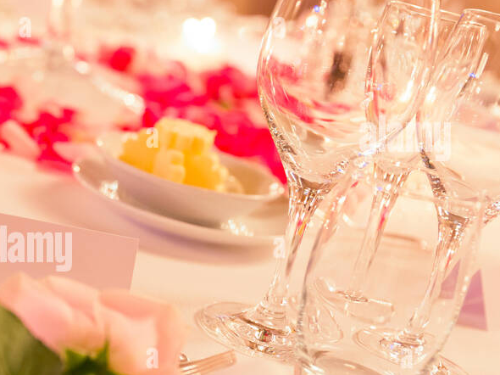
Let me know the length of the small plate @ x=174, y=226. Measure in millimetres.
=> 124 millimetres
